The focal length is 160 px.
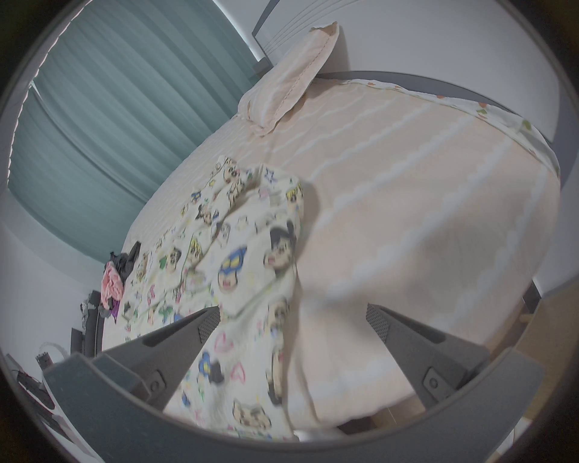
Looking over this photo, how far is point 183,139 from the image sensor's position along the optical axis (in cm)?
113.9

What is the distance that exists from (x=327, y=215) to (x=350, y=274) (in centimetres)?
7.2

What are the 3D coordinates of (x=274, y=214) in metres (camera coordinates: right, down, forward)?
(-0.017, -0.021, 0.186)

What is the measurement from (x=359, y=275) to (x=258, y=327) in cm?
11.0

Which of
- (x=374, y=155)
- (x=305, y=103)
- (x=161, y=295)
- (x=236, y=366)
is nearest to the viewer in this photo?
(x=236, y=366)

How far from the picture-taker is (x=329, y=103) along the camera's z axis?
1.071 ft

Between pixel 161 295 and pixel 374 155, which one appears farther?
pixel 161 295

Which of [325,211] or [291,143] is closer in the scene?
[325,211]

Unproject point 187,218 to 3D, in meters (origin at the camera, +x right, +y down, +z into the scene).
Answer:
(-0.243, -0.031, 0.332)

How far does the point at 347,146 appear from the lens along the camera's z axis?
0.22 m

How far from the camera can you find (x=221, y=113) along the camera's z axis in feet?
3.73

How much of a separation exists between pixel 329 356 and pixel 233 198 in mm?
233

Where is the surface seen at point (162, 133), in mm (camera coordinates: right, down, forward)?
(-1136, -888, 1010)

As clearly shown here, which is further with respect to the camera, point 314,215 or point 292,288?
point 314,215

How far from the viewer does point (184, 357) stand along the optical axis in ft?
0.16

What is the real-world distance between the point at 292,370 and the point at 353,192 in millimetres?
195

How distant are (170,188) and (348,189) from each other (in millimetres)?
931

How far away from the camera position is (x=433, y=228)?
11.3 centimetres

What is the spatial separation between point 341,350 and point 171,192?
880mm

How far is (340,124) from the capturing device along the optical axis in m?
0.26

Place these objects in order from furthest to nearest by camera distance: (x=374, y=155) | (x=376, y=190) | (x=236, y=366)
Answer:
1. (x=374, y=155)
2. (x=376, y=190)
3. (x=236, y=366)

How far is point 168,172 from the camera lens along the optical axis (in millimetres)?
1270

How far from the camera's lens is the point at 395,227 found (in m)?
0.13
